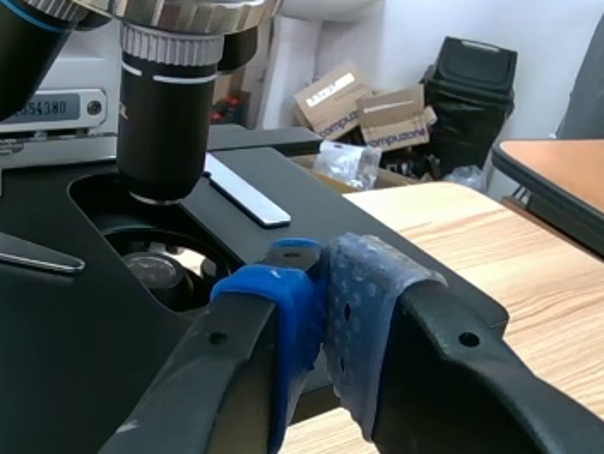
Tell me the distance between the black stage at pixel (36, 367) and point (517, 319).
0.452 metres
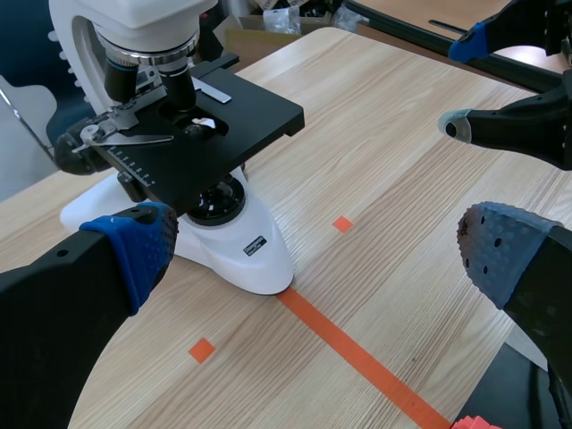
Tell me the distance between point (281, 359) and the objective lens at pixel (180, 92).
0.252 metres
